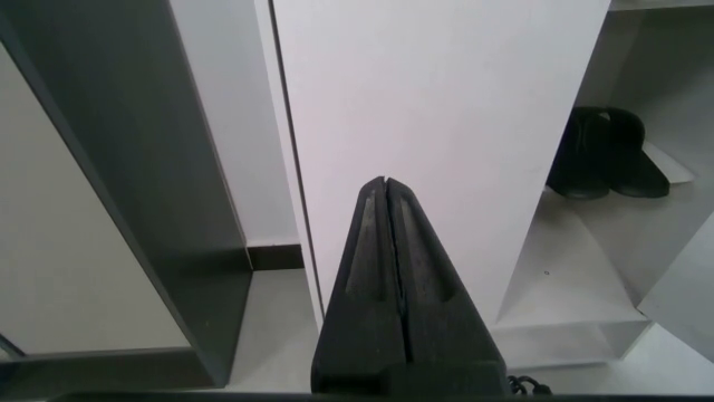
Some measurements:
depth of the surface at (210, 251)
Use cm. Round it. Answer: 59 centimetres.
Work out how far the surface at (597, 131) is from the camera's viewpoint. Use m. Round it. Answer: 0.49 metres.
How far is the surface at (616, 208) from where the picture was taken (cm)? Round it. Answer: 58 centimetres.
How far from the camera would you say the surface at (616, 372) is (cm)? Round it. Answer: 62 centimetres.
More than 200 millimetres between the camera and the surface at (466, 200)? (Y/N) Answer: Y.
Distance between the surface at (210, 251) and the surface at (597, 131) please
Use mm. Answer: 588 millimetres.
